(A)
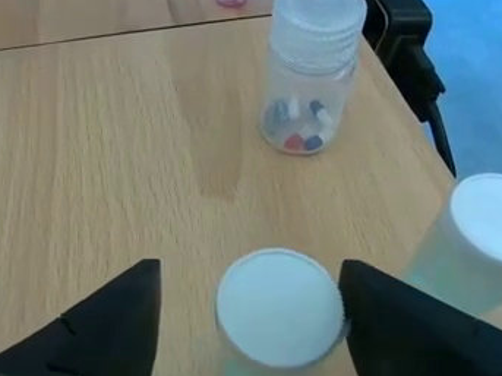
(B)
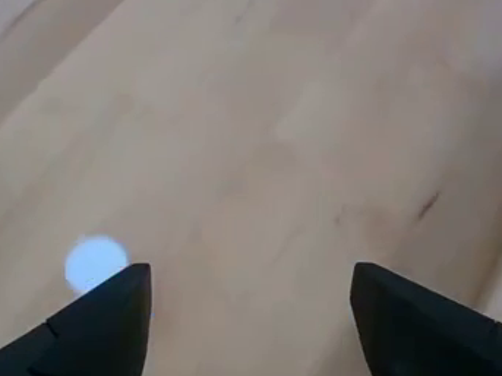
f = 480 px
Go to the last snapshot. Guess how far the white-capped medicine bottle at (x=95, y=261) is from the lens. 0.265 meters
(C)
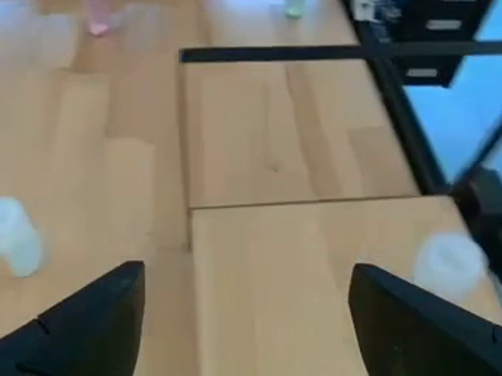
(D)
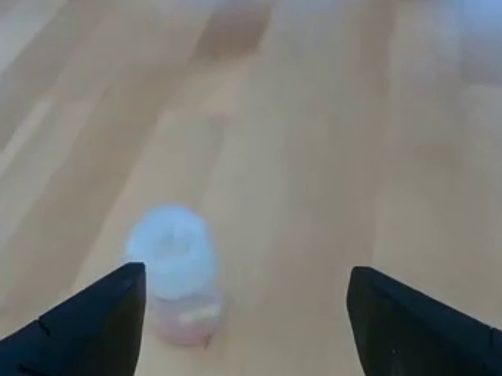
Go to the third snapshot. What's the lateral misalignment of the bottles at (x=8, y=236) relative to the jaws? Left: 0.148 meters
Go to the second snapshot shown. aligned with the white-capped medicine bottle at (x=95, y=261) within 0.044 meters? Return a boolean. False
